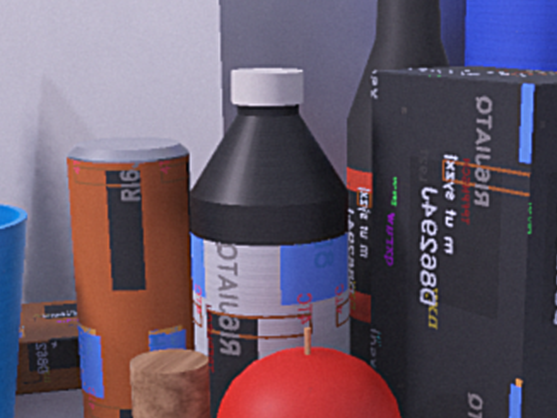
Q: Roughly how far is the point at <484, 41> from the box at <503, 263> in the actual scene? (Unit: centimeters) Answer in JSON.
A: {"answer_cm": 23.4}
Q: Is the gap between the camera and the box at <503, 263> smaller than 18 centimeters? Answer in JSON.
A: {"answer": false}
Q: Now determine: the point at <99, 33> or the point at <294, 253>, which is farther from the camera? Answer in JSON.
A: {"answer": "point at <99, 33>"}
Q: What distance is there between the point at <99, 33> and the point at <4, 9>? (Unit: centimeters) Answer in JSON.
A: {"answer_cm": 10.1}
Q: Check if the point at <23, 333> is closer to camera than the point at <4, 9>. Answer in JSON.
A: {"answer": true}
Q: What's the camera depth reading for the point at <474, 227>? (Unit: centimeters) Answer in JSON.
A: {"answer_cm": 45.2}
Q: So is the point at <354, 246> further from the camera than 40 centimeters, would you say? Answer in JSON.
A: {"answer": true}
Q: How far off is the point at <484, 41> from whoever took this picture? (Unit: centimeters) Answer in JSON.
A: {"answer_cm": 64.2}
